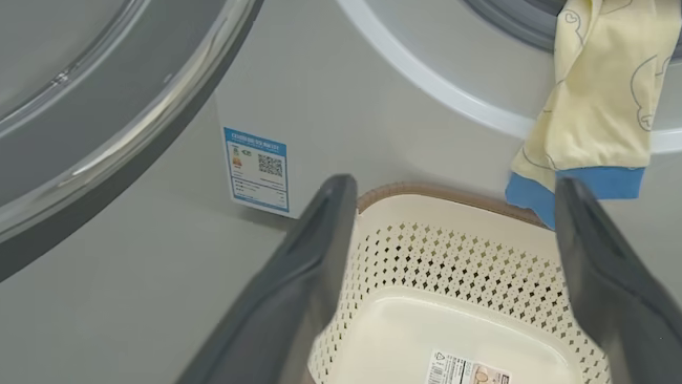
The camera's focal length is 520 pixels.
Compute the depth of the spot at (641, 132) in camera coordinates.
0.359 metres
Camera-to-spot at (429, 161) range?
0.474 metres
Checking: how far is the spot at (663, 225) from my camera right now?
0.434 metres
Give me the range from the camera to the spot at (560, 38).
0.350 metres
the depth at the spot at (46, 285)?
0.567 metres
Can you tell me whether the spot at (501, 305) or the spot at (573, 126) is closer to the camera?
The spot at (573, 126)
Calculate the distance from the spot at (573, 126) to the spot at (429, 161).
0.142 metres
